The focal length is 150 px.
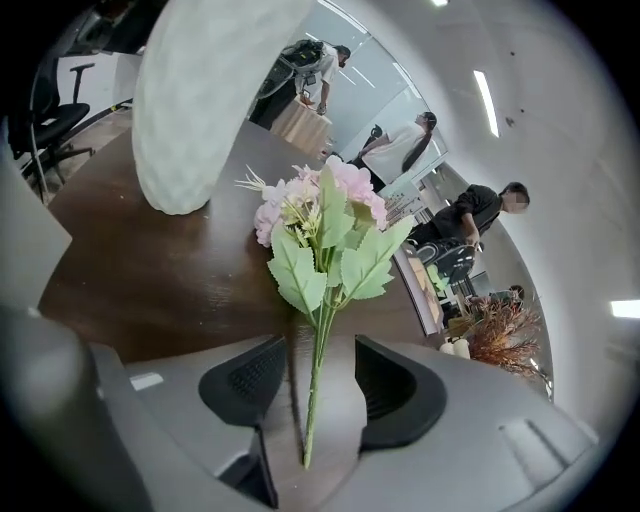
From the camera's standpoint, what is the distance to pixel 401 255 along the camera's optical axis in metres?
0.34

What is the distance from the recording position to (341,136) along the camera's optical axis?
2363mm

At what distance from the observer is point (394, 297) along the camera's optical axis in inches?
10.32

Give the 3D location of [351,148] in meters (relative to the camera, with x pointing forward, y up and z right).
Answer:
(2.584, 2.207, 0.617)

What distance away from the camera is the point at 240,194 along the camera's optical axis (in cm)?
15.1

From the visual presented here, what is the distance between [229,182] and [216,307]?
14.0 centimetres

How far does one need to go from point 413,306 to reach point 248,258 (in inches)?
13.49

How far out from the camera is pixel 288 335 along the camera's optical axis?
116mm

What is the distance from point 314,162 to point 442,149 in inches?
171.12

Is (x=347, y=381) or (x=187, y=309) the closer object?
(x=187, y=309)

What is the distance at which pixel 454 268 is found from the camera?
78.3cm

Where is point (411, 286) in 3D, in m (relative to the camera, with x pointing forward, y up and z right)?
(0.320, -0.063, 0.213)

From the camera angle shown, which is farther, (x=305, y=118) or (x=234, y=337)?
(x=305, y=118)

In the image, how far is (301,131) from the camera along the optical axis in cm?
147.0

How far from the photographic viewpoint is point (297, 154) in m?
0.30

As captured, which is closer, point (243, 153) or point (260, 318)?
point (260, 318)

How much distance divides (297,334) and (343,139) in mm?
3308
